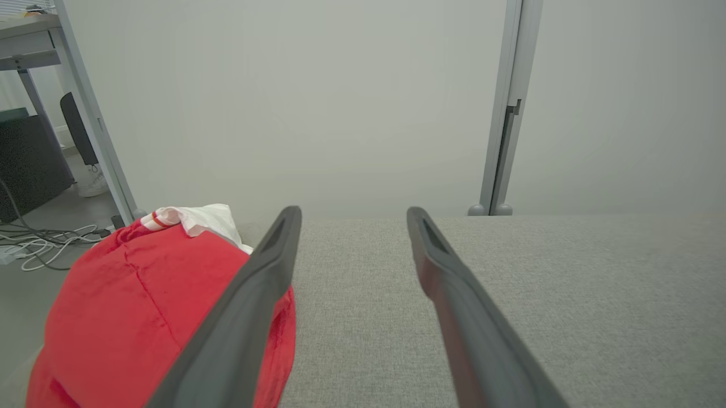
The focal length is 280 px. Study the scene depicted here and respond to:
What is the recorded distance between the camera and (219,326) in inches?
2.48

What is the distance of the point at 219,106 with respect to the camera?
66.1cm

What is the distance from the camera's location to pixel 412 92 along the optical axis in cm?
61.7

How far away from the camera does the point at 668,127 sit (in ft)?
1.972

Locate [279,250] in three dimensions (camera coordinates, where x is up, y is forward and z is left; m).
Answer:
(-0.016, 0.084, 0.025)

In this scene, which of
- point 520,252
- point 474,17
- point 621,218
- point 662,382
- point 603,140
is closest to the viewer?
point 662,382

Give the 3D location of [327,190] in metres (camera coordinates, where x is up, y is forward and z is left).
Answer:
(0.018, 0.736, 0.091)

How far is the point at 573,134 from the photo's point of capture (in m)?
0.629

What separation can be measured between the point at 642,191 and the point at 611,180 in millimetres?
94

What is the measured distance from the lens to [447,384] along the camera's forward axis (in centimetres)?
20.0

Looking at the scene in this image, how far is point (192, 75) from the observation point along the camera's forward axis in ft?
2.079

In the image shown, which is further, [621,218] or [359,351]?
[621,218]

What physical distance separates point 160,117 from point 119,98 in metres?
0.110

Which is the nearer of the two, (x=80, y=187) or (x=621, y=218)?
(x=621, y=218)

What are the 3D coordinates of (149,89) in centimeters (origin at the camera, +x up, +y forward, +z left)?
(26.3, 65.3, 51.4)

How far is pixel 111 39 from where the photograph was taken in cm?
60.8

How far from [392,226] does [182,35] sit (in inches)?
24.66

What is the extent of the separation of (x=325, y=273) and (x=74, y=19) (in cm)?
84.3

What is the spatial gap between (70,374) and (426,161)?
654mm

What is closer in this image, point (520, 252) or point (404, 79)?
point (520, 252)

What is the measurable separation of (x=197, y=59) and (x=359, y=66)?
14.58 inches

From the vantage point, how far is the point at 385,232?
0.402 m

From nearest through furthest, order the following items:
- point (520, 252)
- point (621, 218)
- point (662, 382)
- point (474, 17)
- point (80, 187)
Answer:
point (662, 382) → point (520, 252) → point (621, 218) → point (474, 17) → point (80, 187)
